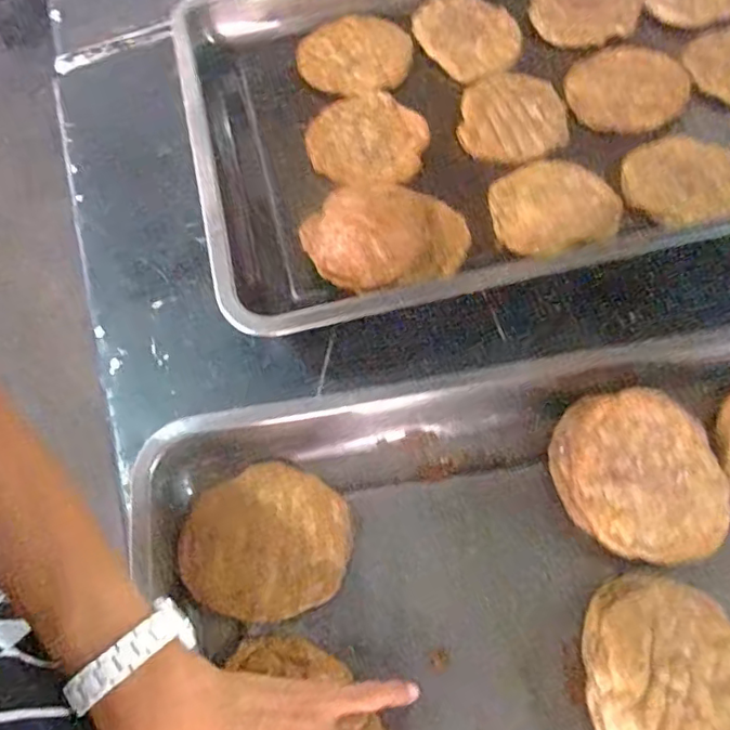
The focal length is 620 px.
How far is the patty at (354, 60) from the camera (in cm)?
59.5
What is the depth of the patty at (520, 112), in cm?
55.3
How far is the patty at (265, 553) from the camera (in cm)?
40.4
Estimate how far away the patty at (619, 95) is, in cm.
56.3
